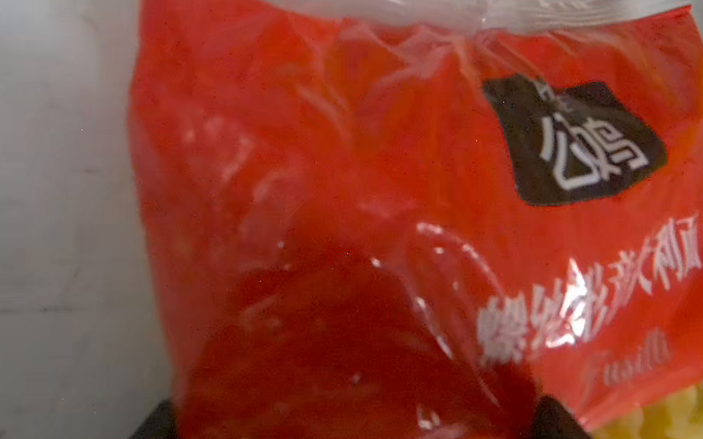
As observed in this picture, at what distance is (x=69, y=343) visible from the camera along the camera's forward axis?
93 mm

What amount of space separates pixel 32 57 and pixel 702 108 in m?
0.159

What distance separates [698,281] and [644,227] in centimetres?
2.7

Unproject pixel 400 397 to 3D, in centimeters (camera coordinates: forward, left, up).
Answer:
(8.3, -0.8, -2.5)

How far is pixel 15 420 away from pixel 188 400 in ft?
0.106

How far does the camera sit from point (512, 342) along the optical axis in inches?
3.60

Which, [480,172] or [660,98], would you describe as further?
[660,98]

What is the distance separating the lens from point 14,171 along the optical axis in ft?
0.276

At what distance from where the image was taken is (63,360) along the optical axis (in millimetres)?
92

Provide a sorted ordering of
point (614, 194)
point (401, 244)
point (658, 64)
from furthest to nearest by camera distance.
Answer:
point (658, 64)
point (614, 194)
point (401, 244)

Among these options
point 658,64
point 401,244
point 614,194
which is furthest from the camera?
point 658,64

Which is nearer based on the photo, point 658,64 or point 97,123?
point 97,123

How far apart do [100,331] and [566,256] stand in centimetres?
8.9

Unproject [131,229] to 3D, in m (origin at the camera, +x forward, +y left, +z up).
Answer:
(0.095, 0.041, -0.001)

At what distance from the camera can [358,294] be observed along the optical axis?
80 mm

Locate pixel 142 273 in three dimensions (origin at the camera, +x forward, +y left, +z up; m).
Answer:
(0.098, 0.040, -0.009)

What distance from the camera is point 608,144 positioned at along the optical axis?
0.365ft

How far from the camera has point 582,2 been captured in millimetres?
158

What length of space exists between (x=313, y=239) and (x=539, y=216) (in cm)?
4.6

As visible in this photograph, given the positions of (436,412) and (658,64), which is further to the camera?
(658,64)

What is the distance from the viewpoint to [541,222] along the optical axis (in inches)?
3.83

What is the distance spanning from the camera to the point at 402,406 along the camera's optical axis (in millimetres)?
83
